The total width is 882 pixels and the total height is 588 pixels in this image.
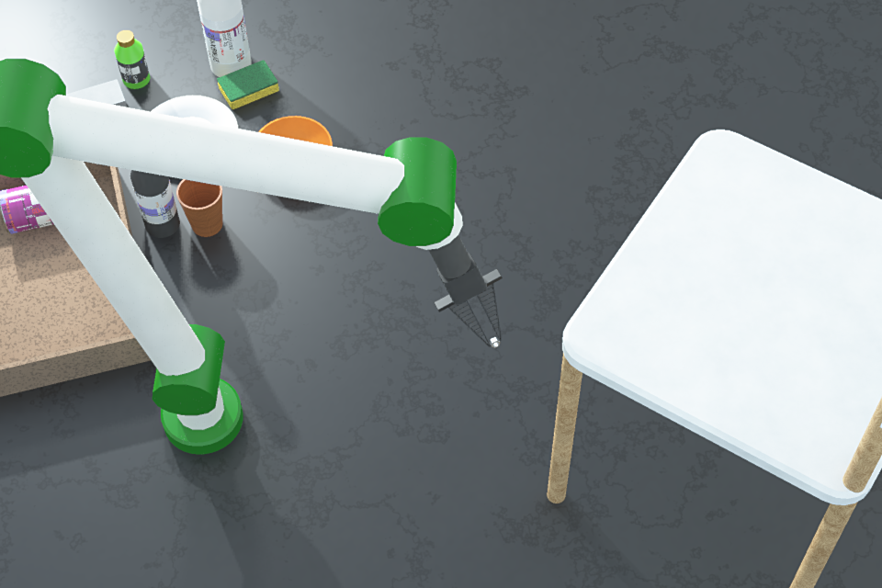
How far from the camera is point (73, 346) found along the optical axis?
242.4cm

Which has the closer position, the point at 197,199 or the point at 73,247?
the point at 73,247

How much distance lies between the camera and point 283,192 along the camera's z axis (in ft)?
6.007

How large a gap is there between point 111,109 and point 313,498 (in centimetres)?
76.4

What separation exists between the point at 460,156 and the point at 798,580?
3.260 ft

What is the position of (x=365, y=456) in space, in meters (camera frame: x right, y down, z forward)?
(-0.117, 0.251, 2.314)

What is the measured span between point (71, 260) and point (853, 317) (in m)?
1.306

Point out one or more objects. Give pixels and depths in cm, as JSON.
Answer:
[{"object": "sponge", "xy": [248, 84], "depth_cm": 269.8}]

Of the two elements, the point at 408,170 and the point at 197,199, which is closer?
the point at 408,170

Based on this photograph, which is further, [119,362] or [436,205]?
[119,362]

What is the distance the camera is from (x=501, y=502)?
7.443 feet

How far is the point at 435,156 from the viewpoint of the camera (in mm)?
1881

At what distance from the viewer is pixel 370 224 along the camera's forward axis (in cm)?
255.8

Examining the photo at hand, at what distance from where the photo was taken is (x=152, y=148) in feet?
5.783

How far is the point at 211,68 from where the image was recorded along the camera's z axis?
2745mm

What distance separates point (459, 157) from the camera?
2.636 m

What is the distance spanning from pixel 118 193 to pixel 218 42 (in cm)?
35.1

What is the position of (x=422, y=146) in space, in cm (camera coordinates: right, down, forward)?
(-2.4, -18.6, 188.2)
